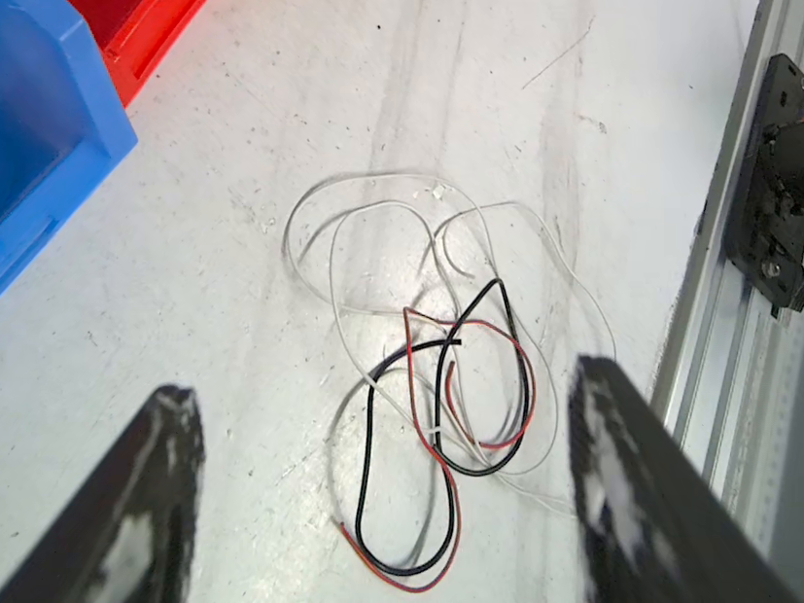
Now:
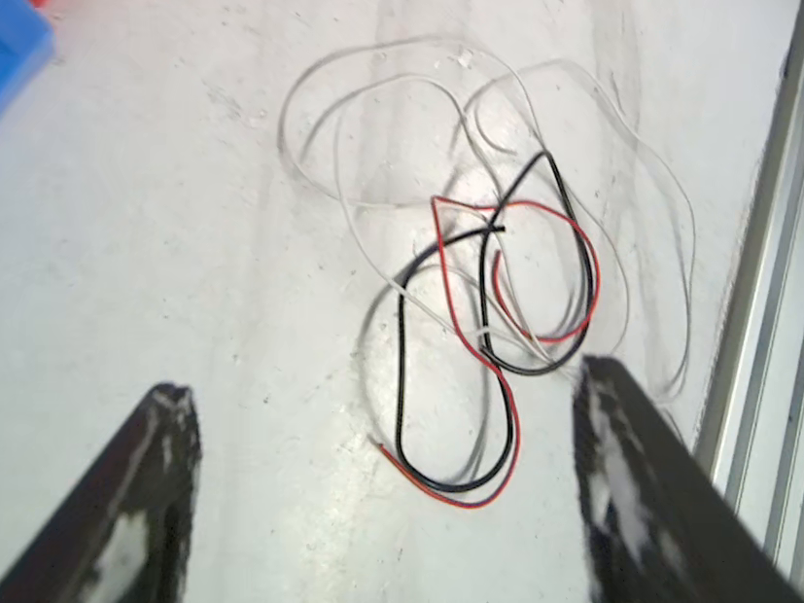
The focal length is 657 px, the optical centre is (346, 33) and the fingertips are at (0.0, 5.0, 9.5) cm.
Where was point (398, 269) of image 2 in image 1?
[370, 367]
